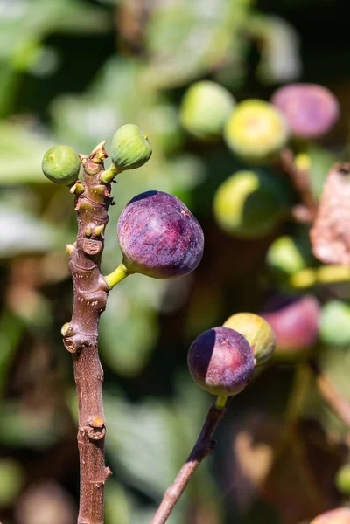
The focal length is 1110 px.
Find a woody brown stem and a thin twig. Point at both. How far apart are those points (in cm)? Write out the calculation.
Woody brown stem: pixel (88, 331), depth ~ 56.8 cm
Thin twig: pixel (190, 465), depth ~ 62.1 cm
Gap across the image ~ 9.4 cm
Depth gap = 62.1 - 56.8 = 5.3 cm
Straight-line distance = sqrt(gap across the image**2 + depth gap**2) = sqrt(9.4**2 + 5.3**2) = 10.8 cm
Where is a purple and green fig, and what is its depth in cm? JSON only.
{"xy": [159, 237], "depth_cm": 58.3}
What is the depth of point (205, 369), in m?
0.630
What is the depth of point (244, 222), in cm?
90.0
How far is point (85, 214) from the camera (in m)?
0.555
